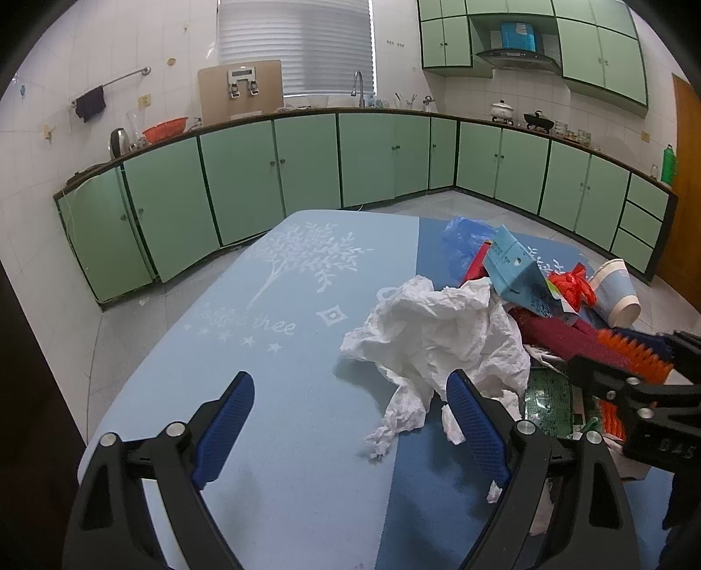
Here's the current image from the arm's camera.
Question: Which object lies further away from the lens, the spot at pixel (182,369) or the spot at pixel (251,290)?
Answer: The spot at pixel (251,290).

